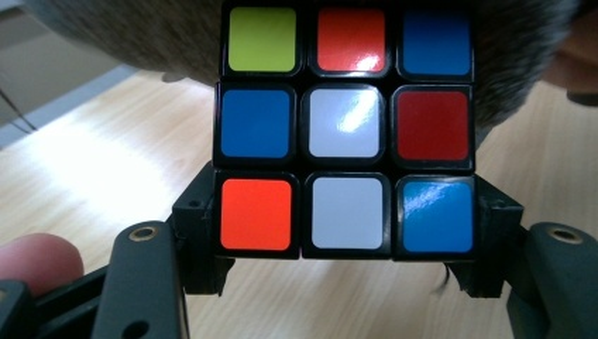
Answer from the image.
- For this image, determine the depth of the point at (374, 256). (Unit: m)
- 0.073 m.
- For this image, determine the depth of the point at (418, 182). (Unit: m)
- 0.073 m.
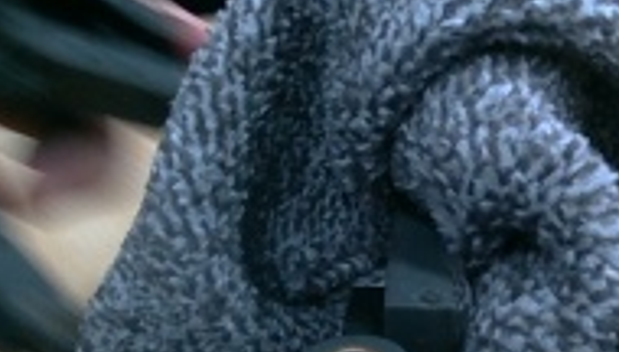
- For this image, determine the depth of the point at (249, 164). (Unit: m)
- 0.095 m.
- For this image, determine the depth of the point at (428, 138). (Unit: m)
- 0.085 m.
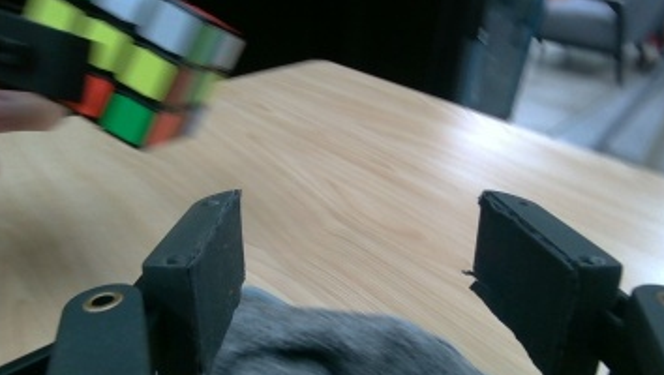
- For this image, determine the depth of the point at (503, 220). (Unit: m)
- 0.089 m.
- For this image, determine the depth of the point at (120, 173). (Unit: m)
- 0.352 m.
